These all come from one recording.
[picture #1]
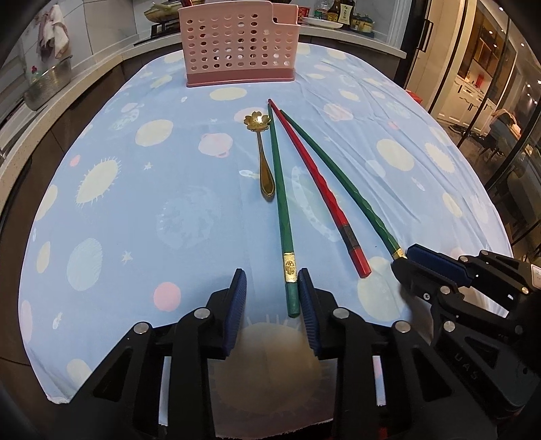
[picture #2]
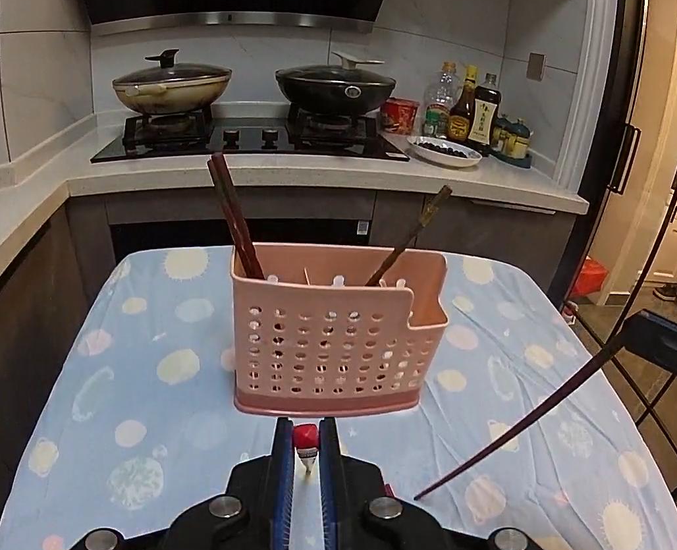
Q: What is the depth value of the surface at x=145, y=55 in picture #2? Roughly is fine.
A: 107 centimetres.
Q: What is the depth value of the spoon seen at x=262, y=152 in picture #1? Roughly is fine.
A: 19 centimetres.
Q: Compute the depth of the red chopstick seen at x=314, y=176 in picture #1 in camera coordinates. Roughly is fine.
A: 17 centimetres.
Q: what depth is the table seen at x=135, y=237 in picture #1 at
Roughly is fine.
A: 13 centimetres.
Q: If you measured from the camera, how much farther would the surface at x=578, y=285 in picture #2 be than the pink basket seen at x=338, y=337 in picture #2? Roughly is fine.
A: 104 centimetres.
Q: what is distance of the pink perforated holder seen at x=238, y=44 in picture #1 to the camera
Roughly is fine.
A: 23 centimetres.
